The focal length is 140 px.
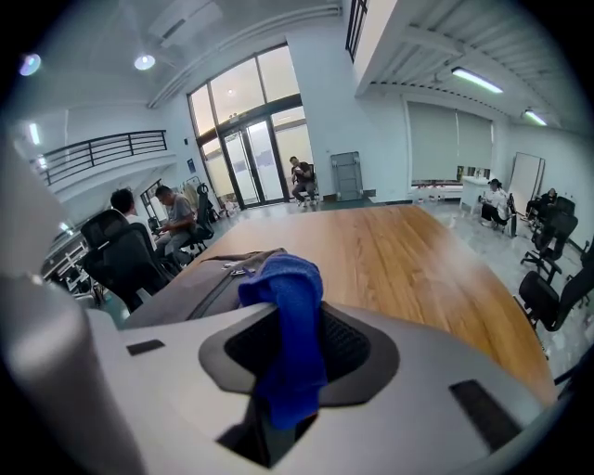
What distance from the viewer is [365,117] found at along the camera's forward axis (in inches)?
95.94

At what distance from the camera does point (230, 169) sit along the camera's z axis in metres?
4.005

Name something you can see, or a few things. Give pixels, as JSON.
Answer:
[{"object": "cloth", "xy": [290, 333]}, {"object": "backpack", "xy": [200, 277]}]

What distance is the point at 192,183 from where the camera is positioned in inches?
157.39

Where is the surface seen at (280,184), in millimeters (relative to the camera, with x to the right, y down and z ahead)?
(-494, -1430, 3952)

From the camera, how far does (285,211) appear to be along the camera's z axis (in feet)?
11.579

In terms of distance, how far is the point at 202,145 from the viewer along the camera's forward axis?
12.215 ft

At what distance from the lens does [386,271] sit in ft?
0.991

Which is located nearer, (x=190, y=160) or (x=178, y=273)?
(x=178, y=273)

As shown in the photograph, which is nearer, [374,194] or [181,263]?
[181,263]

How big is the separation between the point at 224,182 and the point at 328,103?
3.828 metres

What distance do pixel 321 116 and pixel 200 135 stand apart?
12.840 ft

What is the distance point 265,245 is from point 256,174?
4.045 meters

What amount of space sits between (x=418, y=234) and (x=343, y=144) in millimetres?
3275

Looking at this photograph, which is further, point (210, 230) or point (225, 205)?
point (225, 205)

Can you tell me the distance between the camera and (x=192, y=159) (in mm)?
3641

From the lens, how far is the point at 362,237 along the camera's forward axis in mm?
446

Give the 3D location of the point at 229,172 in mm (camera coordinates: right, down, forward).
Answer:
(-2173, -1951, 4028)
